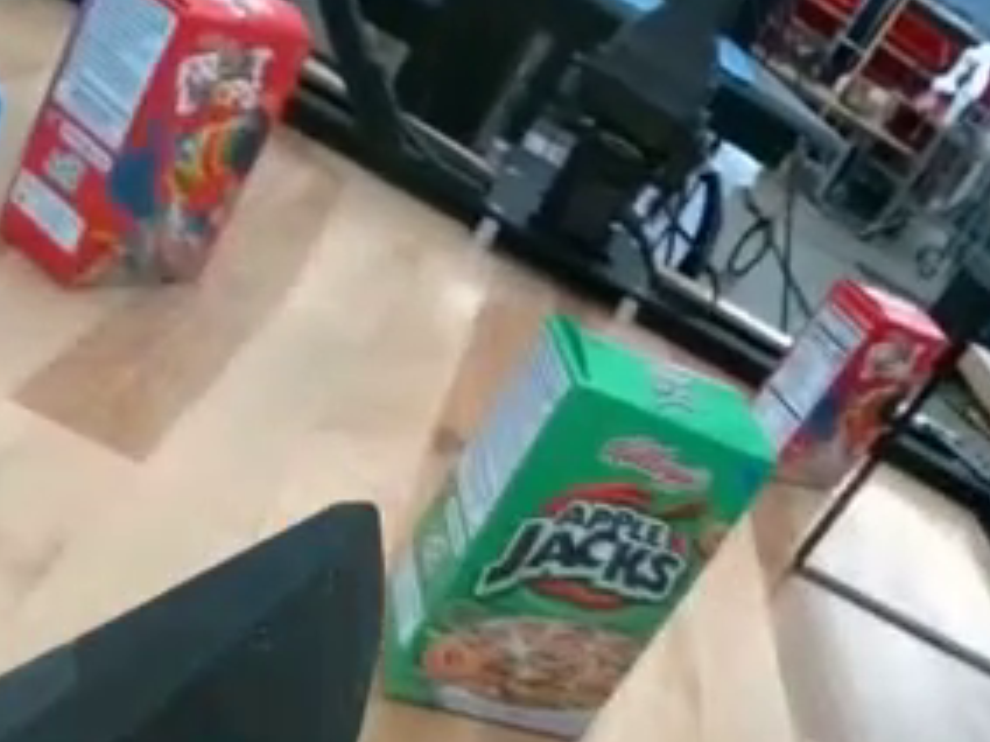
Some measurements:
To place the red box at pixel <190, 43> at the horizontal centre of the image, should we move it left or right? right
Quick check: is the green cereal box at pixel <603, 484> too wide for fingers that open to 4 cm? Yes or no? yes
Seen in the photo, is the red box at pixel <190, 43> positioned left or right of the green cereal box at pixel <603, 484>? left
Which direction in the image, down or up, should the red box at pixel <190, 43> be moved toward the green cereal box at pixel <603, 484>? down
